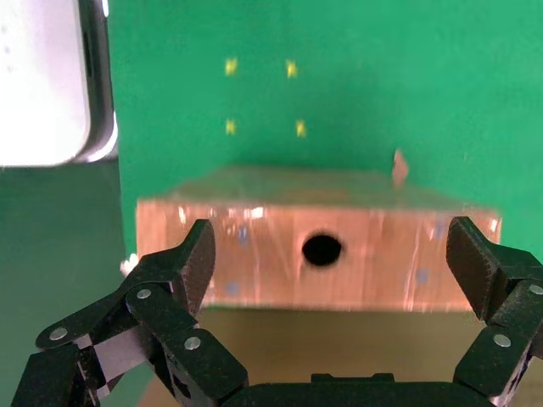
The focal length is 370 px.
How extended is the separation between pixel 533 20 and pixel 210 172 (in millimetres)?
353

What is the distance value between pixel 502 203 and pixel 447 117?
11.4 centimetres

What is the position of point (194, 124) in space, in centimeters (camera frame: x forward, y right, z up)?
(38.9, -7.7, 8.1)

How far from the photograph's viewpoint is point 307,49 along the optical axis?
0.37m

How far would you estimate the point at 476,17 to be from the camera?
34.8 cm

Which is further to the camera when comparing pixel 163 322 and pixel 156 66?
pixel 156 66

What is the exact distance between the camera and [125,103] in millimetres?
387

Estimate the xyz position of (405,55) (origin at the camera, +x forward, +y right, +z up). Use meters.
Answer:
(0.361, 0.136, 0.149)

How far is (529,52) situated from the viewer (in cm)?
34.8

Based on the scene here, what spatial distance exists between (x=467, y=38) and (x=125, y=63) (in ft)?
1.12

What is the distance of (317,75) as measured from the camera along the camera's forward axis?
0.37m

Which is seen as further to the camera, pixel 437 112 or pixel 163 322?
pixel 437 112

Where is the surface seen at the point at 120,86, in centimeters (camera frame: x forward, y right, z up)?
(38.4, -14.8, 11.7)

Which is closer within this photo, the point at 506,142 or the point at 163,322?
the point at 163,322

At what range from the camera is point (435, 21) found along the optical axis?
35.3 cm

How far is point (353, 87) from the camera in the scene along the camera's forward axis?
37.2 cm

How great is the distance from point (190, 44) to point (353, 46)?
0.530 feet

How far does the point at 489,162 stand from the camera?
0.37 metres

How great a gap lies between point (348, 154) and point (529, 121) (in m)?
0.19

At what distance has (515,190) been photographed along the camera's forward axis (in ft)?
1.23

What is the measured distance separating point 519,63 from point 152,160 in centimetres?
38.9
